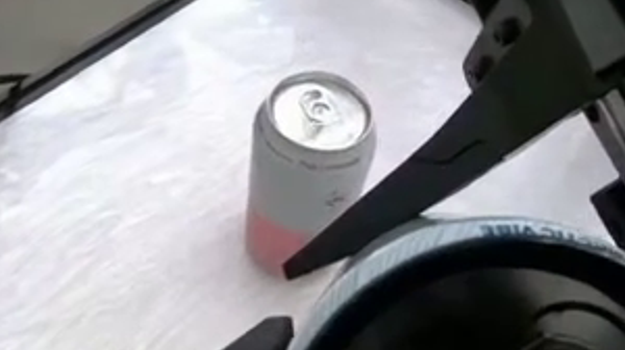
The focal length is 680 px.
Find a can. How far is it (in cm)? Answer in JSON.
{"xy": [313, 138], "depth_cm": 34.0}
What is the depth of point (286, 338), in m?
0.098
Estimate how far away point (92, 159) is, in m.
0.444
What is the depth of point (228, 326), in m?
0.406
